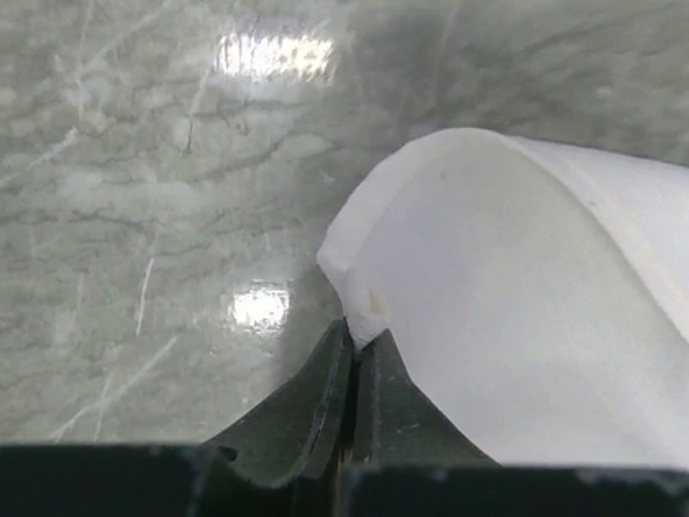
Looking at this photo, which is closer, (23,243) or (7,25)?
(7,25)

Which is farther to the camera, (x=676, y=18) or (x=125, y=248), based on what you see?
(x=125, y=248)

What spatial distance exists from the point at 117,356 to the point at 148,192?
0.214 ft

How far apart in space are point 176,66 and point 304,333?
104mm

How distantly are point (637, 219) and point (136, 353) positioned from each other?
0.19m

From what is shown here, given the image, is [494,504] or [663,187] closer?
[494,504]

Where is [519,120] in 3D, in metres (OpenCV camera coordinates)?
(0.060, -0.047, 0.217)

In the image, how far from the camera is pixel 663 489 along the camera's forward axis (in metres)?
0.03

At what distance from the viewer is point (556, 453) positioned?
0.777ft

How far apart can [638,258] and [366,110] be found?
0.11 metres

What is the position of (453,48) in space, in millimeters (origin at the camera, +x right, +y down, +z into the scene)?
(36, -70, 212)

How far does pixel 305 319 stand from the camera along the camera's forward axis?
0.24 metres

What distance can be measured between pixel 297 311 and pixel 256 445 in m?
0.16

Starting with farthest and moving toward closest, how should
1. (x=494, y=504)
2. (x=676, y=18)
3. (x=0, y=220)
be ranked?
(x=0, y=220)
(x=676, y=18)
(x=494, y=504)

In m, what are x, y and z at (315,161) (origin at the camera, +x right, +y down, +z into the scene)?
(-0.010, -0.034, 0.224)

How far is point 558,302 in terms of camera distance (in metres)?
0.22

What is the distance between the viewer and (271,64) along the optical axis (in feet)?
0.71

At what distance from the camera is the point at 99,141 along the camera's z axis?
0.23m

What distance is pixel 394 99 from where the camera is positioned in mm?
217

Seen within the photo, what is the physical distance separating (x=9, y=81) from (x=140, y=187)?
0.05 m

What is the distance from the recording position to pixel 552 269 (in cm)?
21.9

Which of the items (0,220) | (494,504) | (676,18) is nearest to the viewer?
(494,504)

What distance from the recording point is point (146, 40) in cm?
21.6
